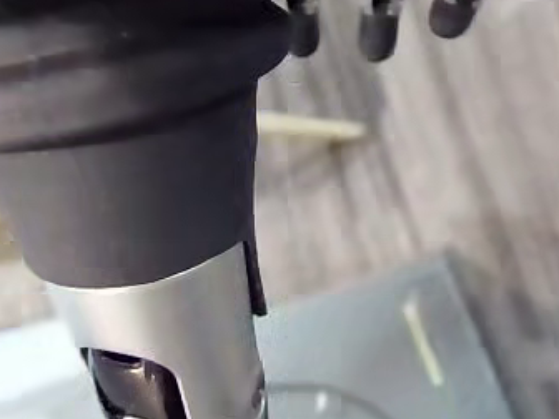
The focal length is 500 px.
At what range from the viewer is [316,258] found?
844mm

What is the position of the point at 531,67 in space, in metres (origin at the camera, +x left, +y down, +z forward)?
(-0.304, -0.173, 0.577)

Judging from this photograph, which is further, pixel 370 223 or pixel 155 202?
pixel 370 223

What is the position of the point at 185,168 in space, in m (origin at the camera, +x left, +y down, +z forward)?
(0.011, -0.005, 0.062)

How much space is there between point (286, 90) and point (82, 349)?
31.65 inches

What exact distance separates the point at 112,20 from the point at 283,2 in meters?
0.118

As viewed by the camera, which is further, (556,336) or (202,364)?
(556,336)

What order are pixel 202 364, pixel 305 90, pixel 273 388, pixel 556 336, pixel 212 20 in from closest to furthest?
pixel 212 20 < pixel 202 364 < pixel 273 388 < pixel 556 336 < pixel 305 90

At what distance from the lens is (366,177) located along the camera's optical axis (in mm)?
758

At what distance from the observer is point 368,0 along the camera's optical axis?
15.8 centimetres

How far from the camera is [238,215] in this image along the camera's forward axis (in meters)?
0.074

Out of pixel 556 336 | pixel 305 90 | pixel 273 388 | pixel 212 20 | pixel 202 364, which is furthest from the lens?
pixel 305 90

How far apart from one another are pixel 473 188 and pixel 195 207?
63.7 cm

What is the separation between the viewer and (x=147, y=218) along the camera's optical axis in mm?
64

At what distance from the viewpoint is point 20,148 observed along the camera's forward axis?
2.26 inches

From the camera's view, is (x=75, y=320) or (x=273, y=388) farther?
(x=273, y=388)

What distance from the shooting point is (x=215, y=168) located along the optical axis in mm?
65

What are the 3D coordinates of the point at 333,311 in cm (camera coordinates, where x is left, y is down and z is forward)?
(-5.2, 9.7, 48.7)

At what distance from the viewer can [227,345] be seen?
3.12 inches

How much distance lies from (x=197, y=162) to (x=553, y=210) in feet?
2.021

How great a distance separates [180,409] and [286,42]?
0.058m

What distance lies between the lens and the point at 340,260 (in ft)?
2.661

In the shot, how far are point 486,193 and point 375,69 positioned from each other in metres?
0.247
